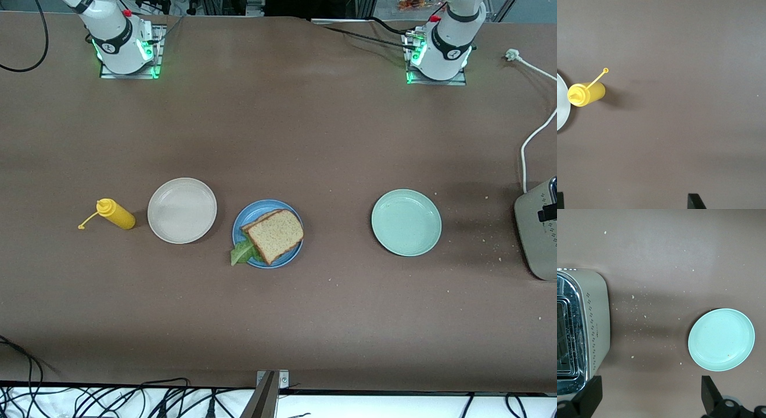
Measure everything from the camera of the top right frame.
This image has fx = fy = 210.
Determine how far the end effector tips are from the yellow squeeze bottle at 588,93. Give it in centimetres. No need to be exact.
32 cm.
